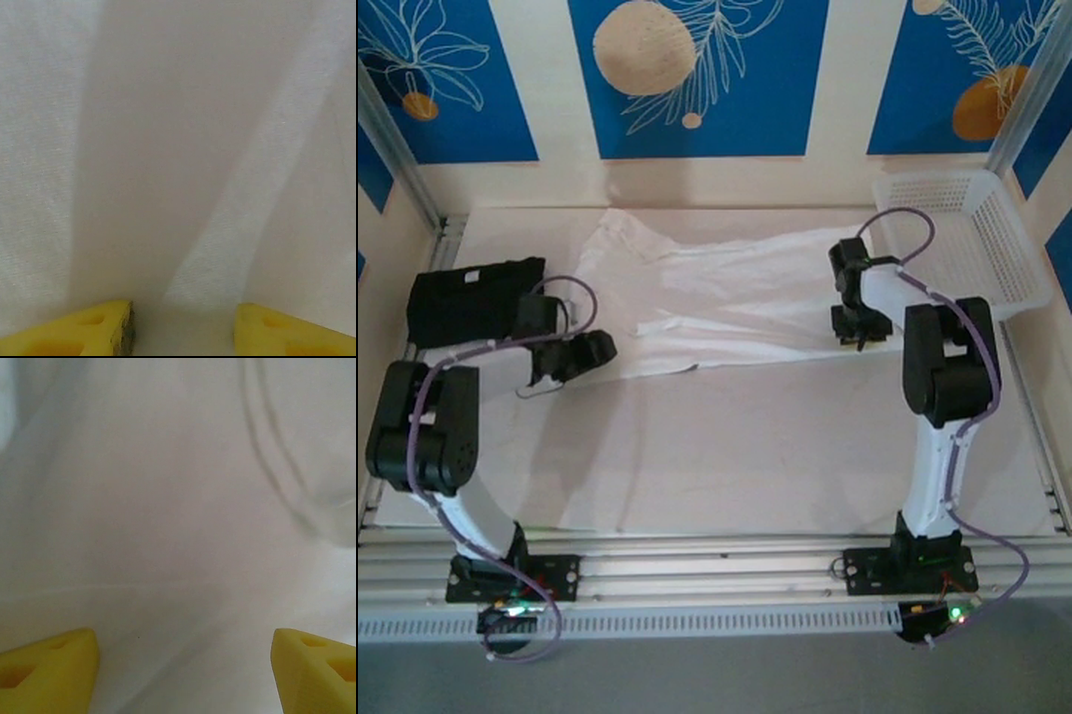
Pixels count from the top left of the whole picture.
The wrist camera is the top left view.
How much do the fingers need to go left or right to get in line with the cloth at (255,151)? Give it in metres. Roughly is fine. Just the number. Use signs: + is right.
0.02
